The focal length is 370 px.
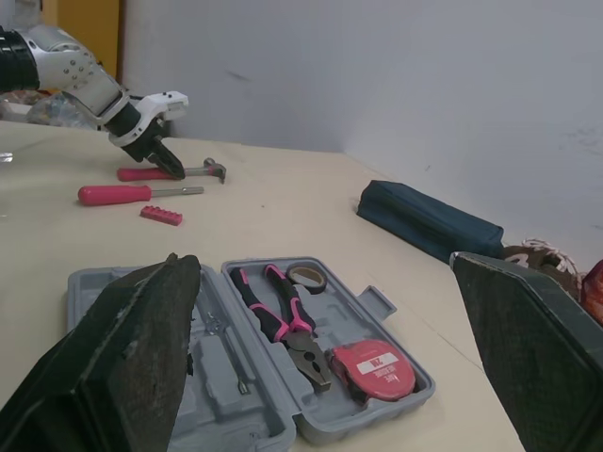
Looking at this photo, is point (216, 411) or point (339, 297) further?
point (339, 297)

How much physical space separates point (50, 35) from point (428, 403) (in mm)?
520

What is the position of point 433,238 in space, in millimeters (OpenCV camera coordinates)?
(211, 17, 600)

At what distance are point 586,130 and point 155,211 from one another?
71.5 cm

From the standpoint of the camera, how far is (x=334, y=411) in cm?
26.2

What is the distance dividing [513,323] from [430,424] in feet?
0.846

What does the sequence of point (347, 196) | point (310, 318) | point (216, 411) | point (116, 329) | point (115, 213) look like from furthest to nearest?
1. point (347, 196)
2. point (115, 213)
3. point (310, 318)
4. point (216, 411)
5. point (116, 329)

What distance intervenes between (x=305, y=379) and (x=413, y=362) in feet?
0.335

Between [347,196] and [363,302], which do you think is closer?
[363,302]

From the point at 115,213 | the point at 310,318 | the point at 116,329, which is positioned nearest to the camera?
the point at 116,329

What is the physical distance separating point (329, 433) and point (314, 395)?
0.034 meters

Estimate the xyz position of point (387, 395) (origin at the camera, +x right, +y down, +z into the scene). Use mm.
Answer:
(63, 124, 274)

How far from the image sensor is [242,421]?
23.2 cm

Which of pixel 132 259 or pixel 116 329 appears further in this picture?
pixel 132 259

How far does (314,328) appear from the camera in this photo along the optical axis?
1.070 ft

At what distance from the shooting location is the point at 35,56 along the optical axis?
38.2cm

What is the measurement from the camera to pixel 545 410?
0.064 metres

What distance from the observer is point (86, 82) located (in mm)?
434

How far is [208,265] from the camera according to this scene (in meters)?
0.401

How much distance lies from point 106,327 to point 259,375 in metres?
0.218

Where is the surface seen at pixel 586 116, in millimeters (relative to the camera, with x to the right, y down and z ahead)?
(494, -194, 642)

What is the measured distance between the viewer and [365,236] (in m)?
0.590

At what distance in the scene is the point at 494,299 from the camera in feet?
0.264
